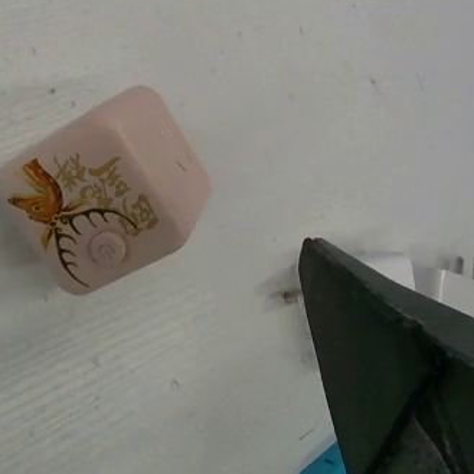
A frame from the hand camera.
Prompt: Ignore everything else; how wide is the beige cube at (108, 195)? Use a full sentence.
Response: The span of the beige cube at (108, 195) from edge to edge is 7.0 cm.

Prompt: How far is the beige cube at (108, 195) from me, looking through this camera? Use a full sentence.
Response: The camera depth at the beige cube at (108, 195) is 19.0 cm.

